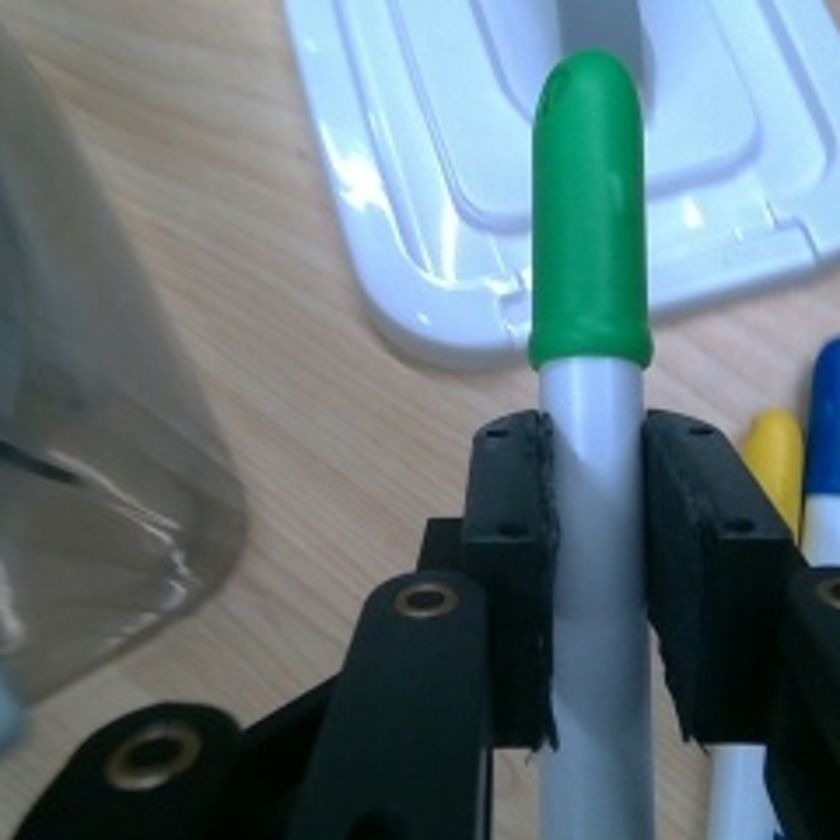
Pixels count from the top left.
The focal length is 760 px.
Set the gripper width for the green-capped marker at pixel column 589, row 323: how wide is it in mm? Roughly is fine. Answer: 16 mm.
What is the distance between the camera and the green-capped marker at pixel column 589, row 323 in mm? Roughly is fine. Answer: 103 mm.
